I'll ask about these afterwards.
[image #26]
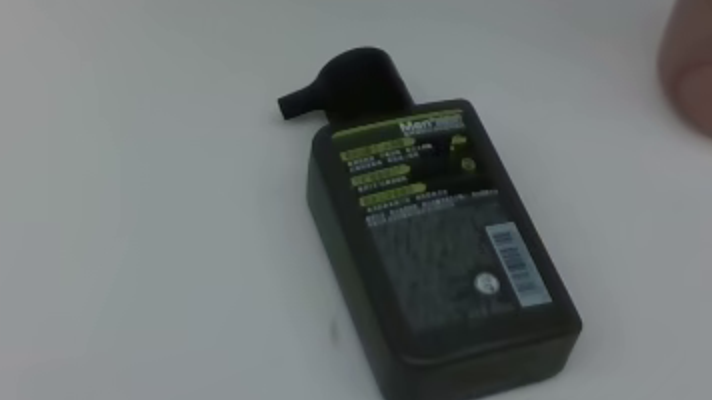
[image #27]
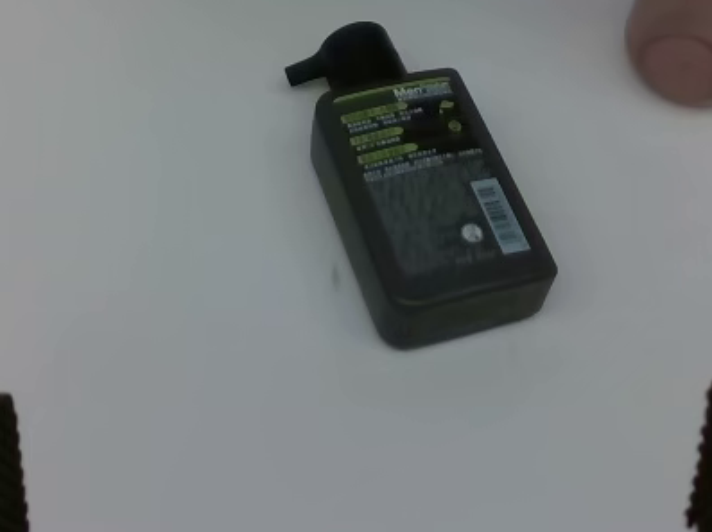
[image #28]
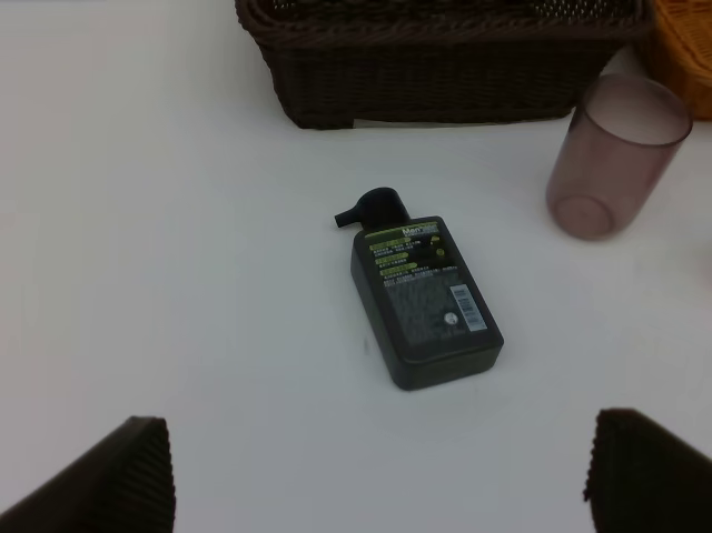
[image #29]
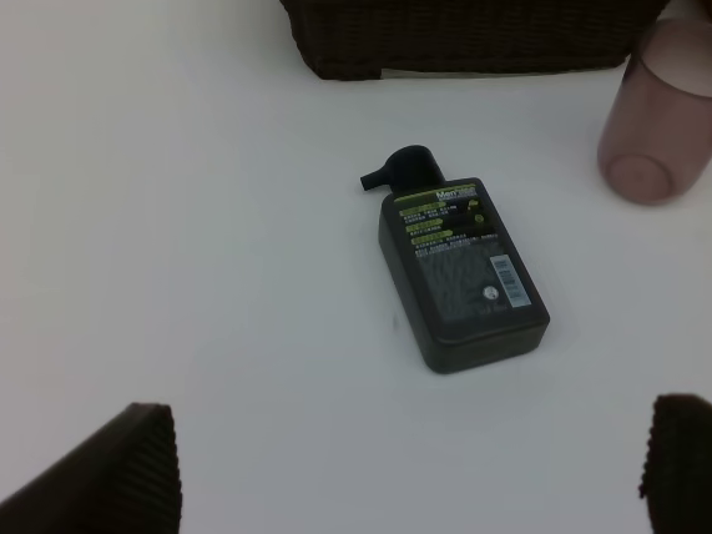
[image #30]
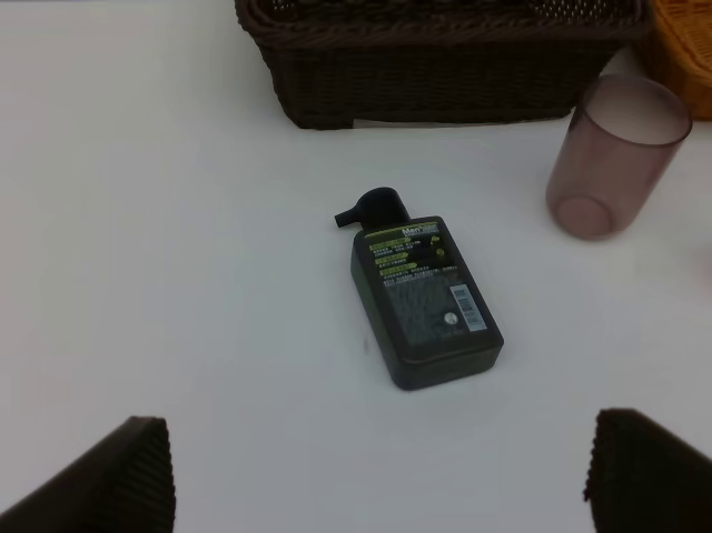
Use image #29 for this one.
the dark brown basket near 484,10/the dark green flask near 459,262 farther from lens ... The dark brown basket
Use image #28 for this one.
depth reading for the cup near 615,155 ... 41.0 centimeters
